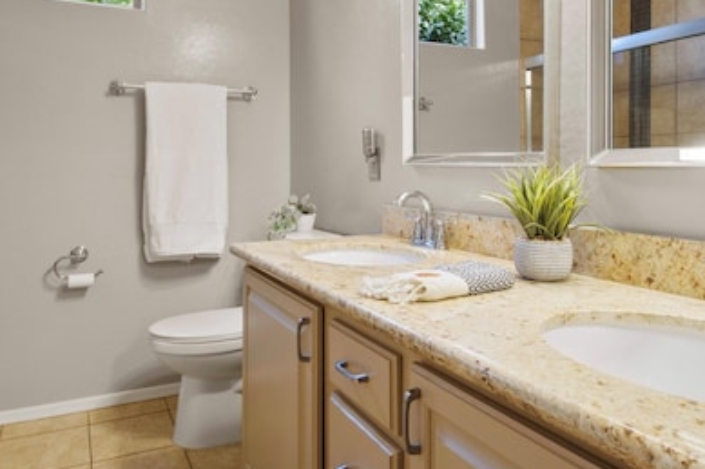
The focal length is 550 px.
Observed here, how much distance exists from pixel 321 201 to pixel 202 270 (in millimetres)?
695

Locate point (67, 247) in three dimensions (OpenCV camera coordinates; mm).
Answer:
(-1254, 51, 2372)

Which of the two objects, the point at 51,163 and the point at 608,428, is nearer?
the point at 608,428

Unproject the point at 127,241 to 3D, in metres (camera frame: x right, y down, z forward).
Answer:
(-1.04, 0.03, 2.49)

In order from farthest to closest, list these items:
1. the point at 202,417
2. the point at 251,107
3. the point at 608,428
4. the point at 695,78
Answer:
the point at 251,107
the point at 202,417
the point at 695,78
the point at 608,428

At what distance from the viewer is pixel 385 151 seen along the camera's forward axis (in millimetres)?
2041

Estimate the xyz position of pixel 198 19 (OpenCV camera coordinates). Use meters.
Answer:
(-0.75, -1.04, 2.52)

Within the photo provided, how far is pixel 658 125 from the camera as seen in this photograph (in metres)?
1.11

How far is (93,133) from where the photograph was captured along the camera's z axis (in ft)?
7.78

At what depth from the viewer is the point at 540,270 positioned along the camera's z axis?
116cm

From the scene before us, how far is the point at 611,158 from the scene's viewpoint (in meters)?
1.20

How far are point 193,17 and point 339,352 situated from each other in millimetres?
2025

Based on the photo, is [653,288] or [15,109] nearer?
[653,288]

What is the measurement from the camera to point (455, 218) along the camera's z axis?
1630mm

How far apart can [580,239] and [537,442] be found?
704 millimetres

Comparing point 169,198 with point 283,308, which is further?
point 169,198

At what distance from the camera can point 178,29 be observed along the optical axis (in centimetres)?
248

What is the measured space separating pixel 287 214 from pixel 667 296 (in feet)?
5.47

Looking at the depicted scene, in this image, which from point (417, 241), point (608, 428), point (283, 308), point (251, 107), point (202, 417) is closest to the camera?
point (608, 428)

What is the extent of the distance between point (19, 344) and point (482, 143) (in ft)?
6.81

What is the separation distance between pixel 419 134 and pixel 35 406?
1.99 m

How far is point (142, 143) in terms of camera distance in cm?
247

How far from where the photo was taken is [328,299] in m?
1.09
